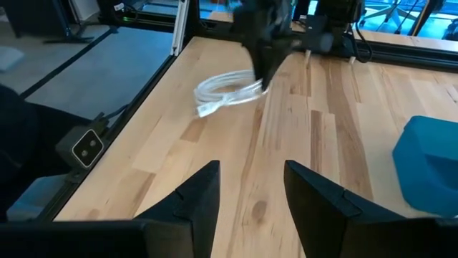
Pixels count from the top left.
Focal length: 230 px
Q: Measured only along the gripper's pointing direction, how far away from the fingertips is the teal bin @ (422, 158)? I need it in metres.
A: around 0.169 metres
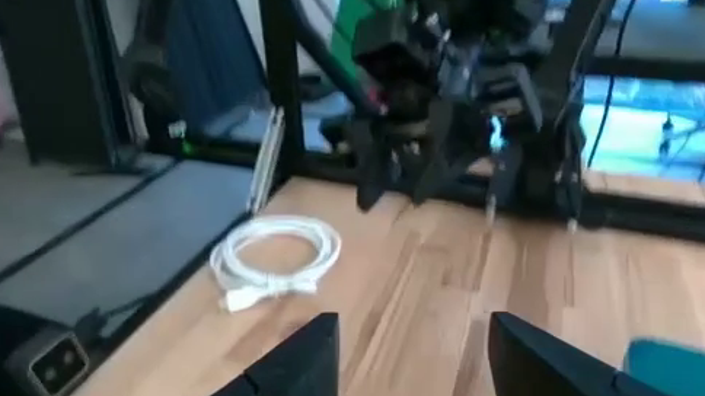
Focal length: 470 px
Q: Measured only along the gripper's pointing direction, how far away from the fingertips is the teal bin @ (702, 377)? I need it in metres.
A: around 0.216 metres
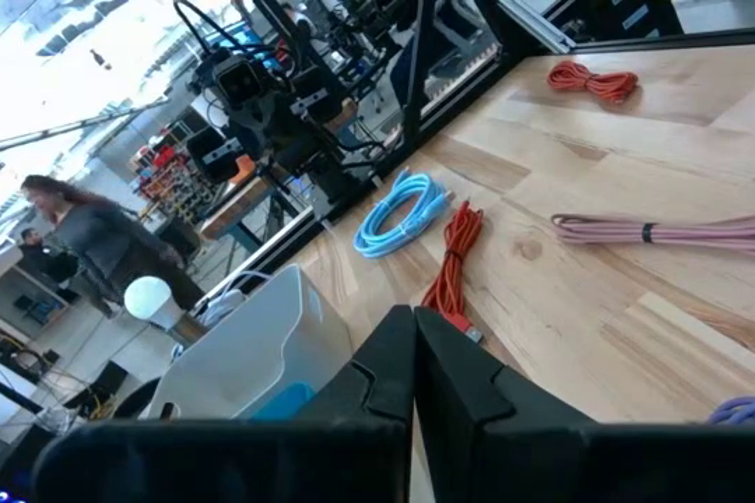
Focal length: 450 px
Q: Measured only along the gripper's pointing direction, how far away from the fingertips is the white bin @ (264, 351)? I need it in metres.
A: around 0.331 metres
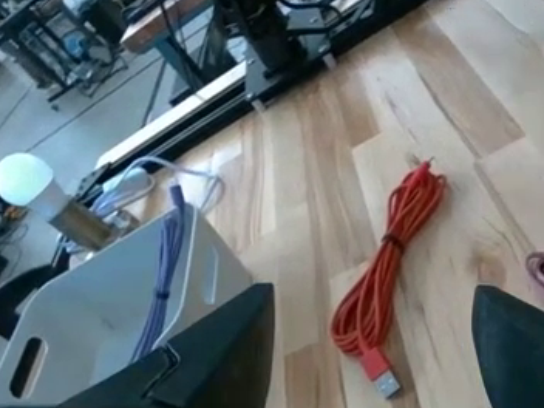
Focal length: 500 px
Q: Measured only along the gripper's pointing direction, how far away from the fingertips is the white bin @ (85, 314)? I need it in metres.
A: around 0.311 metres
